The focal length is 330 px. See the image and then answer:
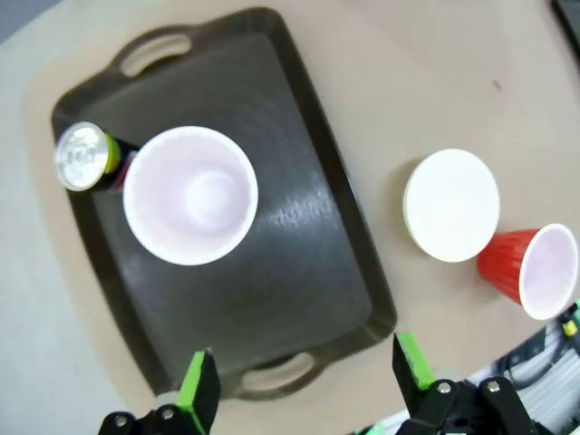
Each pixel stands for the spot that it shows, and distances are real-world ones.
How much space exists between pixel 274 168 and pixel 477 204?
8.57 inches

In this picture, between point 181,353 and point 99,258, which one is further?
point 181,353

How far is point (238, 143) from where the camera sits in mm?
330

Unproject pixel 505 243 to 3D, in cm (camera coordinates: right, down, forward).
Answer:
(23.4, 2.3, 30.5)

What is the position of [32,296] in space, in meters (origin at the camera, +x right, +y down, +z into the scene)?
(-0.335, 0.097, 0.327)

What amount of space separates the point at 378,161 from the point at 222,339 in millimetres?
258

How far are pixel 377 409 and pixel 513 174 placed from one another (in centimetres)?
34.9

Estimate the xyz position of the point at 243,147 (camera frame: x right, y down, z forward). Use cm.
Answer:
(-4.8, -7.7, 33.0)

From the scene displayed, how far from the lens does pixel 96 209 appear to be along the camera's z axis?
0.324 metres

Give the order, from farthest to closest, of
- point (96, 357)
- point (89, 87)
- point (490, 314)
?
1. point (490, 314)
2. point (96, 357)
3. point (89, 87)

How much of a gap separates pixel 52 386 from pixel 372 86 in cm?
57.4

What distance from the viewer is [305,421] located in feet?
1.164

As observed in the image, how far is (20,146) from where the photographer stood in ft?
1.037

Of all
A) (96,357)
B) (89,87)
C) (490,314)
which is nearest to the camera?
(89,87)

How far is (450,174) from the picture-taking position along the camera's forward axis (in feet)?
0.998

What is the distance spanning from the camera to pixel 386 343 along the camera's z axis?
0.355m

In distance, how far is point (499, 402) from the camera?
0.257 feet

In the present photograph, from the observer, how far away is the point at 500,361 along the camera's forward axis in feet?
1.673

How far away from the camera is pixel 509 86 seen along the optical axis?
13.77 inches

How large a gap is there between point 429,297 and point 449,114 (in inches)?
8.60

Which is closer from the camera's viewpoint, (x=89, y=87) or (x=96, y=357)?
(x=89, y=87)

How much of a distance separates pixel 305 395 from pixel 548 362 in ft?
2.010
